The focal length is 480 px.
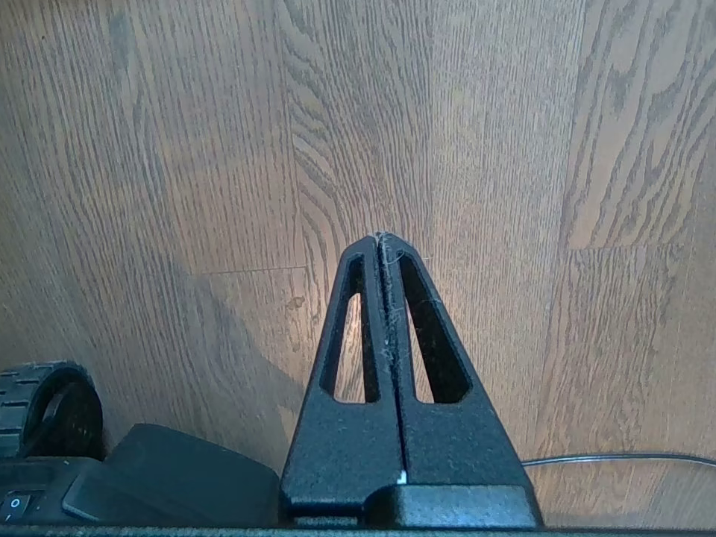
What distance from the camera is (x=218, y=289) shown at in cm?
48.7

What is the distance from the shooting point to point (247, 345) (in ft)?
1.685

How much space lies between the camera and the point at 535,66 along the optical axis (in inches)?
16.08

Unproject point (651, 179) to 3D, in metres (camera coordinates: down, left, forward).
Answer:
(-0.081, -0.268, 0.449)

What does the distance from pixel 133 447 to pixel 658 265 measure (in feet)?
1.821

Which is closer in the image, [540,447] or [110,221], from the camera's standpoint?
[110,221]

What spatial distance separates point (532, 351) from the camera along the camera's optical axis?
514mm

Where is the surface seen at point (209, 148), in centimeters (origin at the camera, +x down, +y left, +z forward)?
(-10.8, 13.7, 43.2)

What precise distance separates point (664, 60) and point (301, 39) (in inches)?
11.98

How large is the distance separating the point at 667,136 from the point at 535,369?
0.258m

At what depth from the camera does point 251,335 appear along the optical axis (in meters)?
0.509

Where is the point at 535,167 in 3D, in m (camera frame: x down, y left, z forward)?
(-0.091, -0.159, 0.441)

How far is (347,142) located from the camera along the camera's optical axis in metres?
0.432

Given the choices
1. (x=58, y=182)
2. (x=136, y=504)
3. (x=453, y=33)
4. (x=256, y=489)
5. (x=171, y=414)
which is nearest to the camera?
(x=136, y=504)

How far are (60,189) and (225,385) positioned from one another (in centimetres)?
26.3

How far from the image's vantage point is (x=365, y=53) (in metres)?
0.403

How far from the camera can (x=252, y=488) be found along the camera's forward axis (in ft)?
1.646

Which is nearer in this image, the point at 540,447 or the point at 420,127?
the point at 420,127

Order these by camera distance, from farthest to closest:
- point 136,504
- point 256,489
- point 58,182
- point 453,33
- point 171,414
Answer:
1. point 171,414
2. point 256,489
3. point 58,182
4. point 453,33
5. point 136,504

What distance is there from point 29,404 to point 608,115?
0.577 m

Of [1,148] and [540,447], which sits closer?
[1,148]

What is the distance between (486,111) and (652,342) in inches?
12.08

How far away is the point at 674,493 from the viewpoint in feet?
1.973
